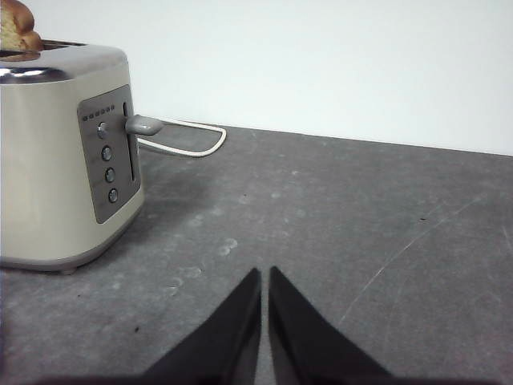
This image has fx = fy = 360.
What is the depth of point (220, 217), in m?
0.43
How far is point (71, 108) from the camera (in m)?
0.27
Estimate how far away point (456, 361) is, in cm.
27.1
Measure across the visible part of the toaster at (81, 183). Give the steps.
True size ≈ 20.1 cm
Edges: (81, 43), (81, 265)
Size in pixels = 265 − 43 = 222 px
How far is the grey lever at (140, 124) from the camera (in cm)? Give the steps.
True size ≈ 3.2 cm
Edges: (126, 123), (161, 127)
Size in pixels = √((161 − 126)² + (127 − 123)²) = 35 px
Distance = focal length × true size / size in pixels = 360 × 3.2 / 35 = 32.9 cm
